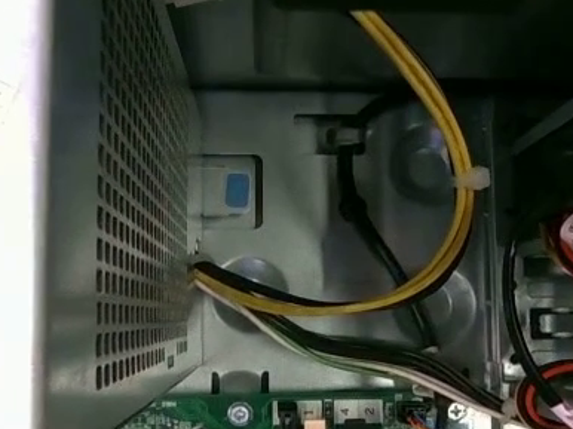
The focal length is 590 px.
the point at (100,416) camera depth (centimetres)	7
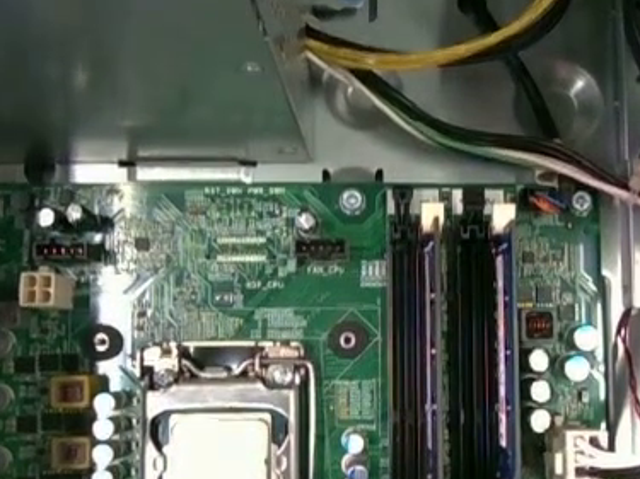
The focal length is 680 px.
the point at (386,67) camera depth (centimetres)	20
